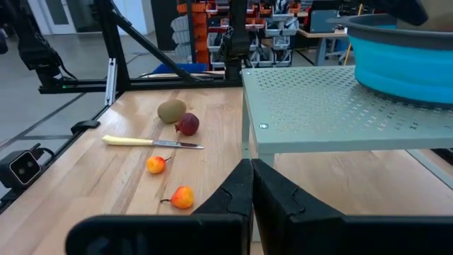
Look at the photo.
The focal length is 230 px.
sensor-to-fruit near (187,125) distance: 487 millimetres
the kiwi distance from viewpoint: 538 millimetres
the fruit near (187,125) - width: 44 millimetres
